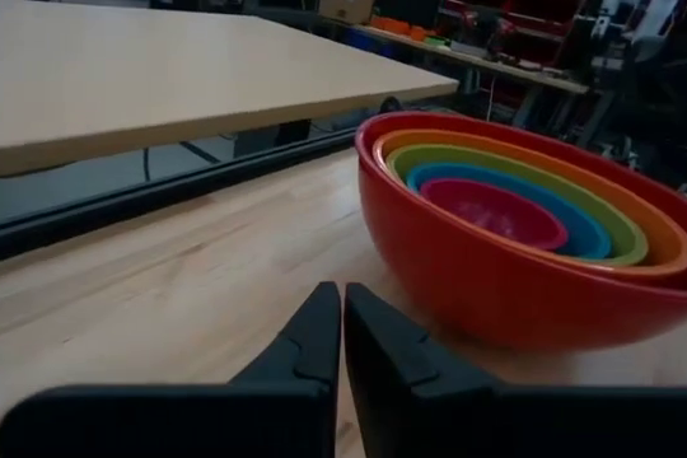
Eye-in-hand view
How big is the sideways gap from the hand to the red bowl at (x=491, y=208), and which way?
A: 0.15 meters to the left
B: 0.15 meters to the right
Answer: B: 0.15 meters to the right
Lateral shift needed to align the end effector with the orange bowl at (x=672, y=252)?
A: 0.22 meters to the right
B: 0.22 meters to the left
Answer: A: 0.22 meters to the right
how far ahead along the gripper direction is the red bowl at (x=491, y=208)
A: 0.26 meters
B: 0.11 meters
C: 0.17 meters
Answer: A: 0.26 meters
How much more must the gripper move forward for its fingers to be level with the orange bowl at (x=672, y=252)?
A: 0.07 meters
B: 0.30 meters
C: 0.15 meters
Answer: C: 0.15 meters
